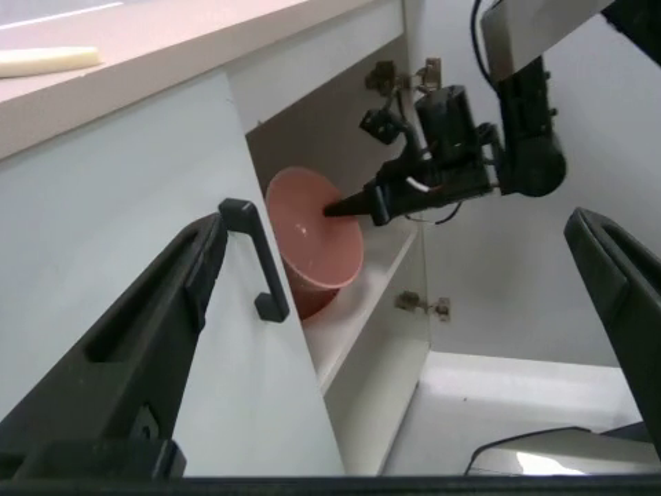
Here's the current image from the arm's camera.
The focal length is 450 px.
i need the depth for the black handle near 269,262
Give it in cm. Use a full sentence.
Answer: From the lens, the black handle near 269,262 is about 31.0 centimetres away.
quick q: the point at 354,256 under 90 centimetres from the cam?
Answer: Yes.
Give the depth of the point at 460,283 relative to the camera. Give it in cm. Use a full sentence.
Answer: The point at 460,283 has a depth from the camera of 77.9 centimetres.
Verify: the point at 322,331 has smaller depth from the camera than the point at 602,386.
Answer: Yes.
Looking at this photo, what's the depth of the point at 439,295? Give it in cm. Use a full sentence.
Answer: In camera coordinates, the point at 439,295 has a depth of 80.4 centimetres.
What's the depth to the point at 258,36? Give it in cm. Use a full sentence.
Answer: The camera sees the point at 258,36 at a depth of 28.1 centimetres.
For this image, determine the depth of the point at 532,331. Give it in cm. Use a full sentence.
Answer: In camera coordinates, the point at 532,331 has a depth of 79.4 centimetres.
